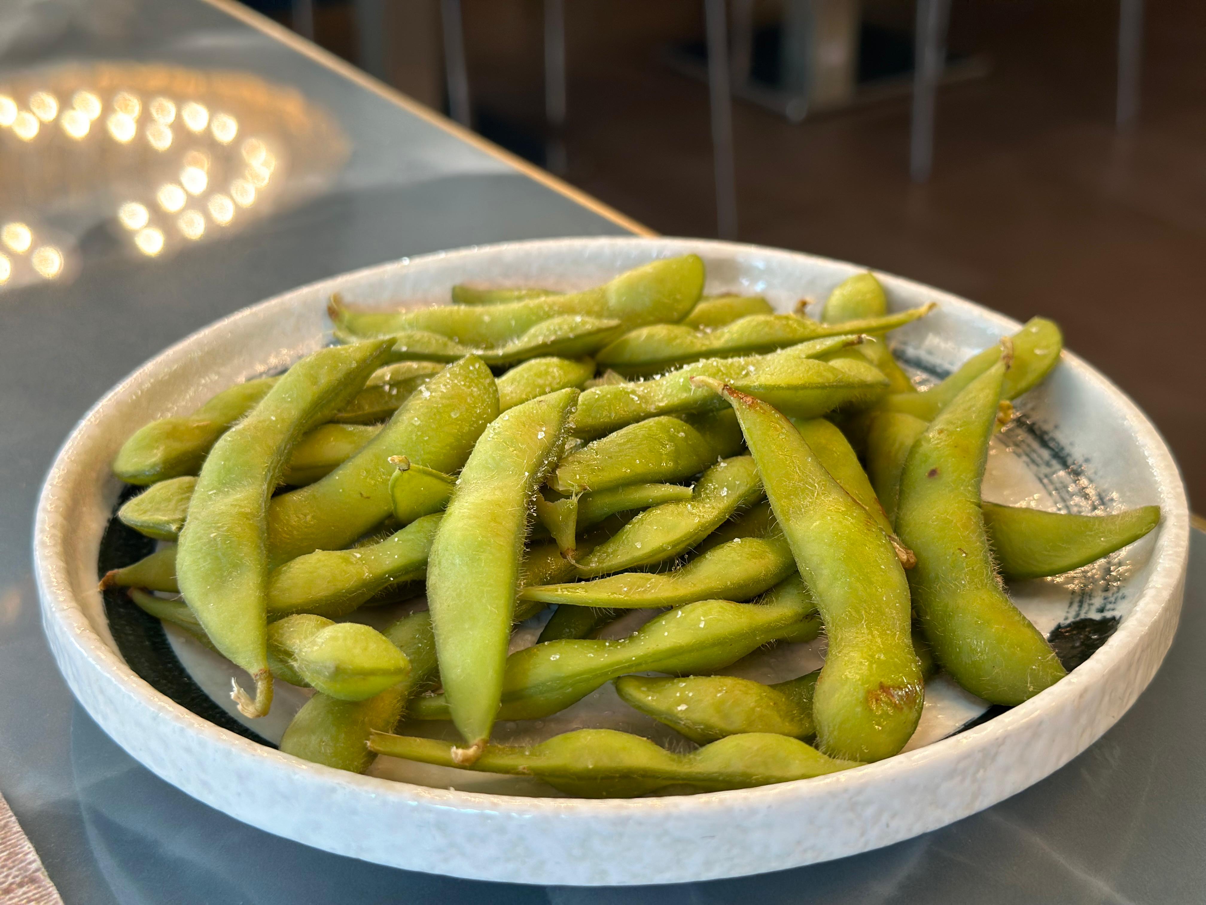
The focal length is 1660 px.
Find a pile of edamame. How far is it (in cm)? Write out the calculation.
Position in the image: (608, 530)
Endpoints: (130, 522), (1158, 515)
Size in pixels = sqrt((1158 - 130)^2 + (522 - 515)^2) = 1028 px
Actual size ≈ 17.7 cm
Distance from the camera = focal length * actual size / size in pixels = 1660 * 17.7 / 1028 = 28.6 cm
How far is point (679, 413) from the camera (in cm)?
30.9
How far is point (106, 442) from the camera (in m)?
0.326
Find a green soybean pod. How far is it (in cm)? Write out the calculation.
Position in the image: (633, 762)
Endpoints: (369, 747), (857, 765)
Size in pixels = sqrt((857 - 369)^2 + (765 - 747)^2) = 488 px
Actual size ≈ 7.3 cm
Distance from the camera = focal length * actual size / size in pixels = 1660 * 7.3 / 488 = 24.8 cm
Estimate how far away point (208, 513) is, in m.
0.282
